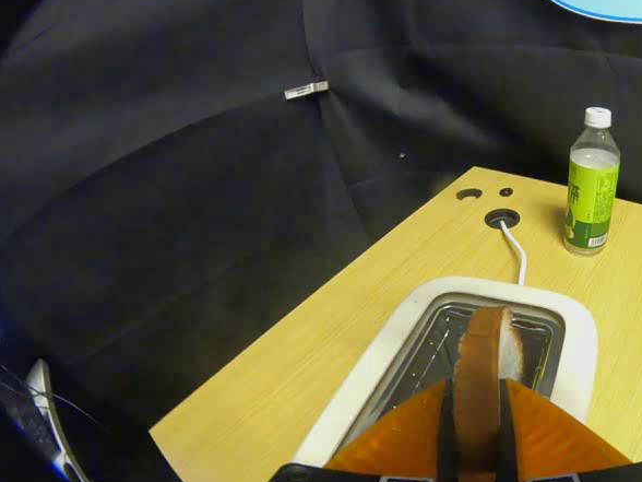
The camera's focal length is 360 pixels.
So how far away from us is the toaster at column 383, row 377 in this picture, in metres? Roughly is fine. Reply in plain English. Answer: From the lens, the toaster at column 383, row 377 is about 0.17 m away.
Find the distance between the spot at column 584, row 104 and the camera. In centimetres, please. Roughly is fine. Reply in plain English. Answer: The camera is separated from the spot at column 584, row 104 by 42 cm.
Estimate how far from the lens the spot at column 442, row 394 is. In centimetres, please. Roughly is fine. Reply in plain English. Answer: The spot at column 442, row 394 is at a depth of 12 cm.
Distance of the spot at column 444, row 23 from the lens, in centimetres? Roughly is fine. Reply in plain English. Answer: The distance from the camera to the spot at column 444, row 23 is 53 cm.
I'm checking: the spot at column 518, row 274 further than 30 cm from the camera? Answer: yep
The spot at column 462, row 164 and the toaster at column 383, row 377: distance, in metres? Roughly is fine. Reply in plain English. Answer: The spot at column 462, row 164 and the toaster at column 383, row 377 are 0.67 m apart.
